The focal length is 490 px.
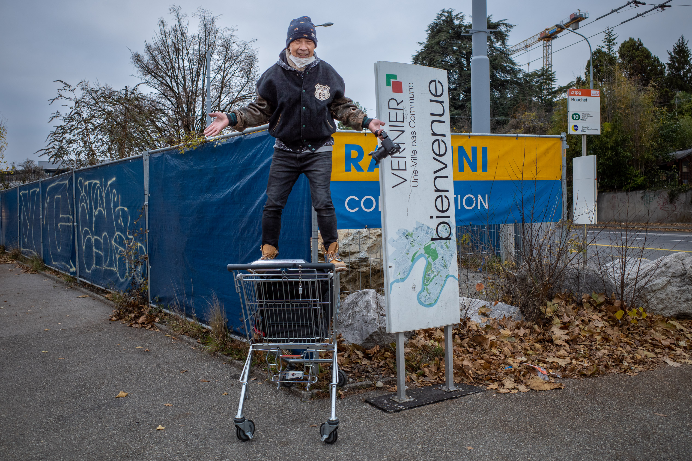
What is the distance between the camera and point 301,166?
3.88 meters

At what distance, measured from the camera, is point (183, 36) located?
23828mm

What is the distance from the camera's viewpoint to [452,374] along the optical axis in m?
3.91

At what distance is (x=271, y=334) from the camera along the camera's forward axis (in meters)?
3.24

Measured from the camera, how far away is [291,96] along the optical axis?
3713 millimetres

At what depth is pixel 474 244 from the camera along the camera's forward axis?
6.28m

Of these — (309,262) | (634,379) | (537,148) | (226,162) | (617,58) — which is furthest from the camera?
(617,58)

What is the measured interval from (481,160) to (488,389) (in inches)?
138

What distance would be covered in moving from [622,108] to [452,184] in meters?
29.8

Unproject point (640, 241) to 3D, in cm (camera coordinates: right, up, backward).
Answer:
(429, -16, -714)

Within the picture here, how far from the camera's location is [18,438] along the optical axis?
322 cm

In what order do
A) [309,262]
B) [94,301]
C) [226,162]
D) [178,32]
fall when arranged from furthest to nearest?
[178,32], [94,301], [226,162], [309,262]

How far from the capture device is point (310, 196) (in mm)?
4277

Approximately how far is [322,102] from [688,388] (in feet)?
11.8

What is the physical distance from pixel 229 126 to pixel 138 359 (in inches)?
109

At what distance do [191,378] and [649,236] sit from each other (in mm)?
17423

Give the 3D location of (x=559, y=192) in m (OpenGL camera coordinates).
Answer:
(3.04, 0.55, -6.99)

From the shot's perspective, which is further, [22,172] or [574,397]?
[22,172]

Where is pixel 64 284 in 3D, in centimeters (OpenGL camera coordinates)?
(-576, -110, -1006)

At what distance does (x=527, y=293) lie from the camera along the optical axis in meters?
5.46

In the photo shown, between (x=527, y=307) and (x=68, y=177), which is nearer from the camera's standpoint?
(x=527, y=307)

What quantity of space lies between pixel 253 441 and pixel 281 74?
2606mm

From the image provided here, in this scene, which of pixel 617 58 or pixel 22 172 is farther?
pixel 617 58
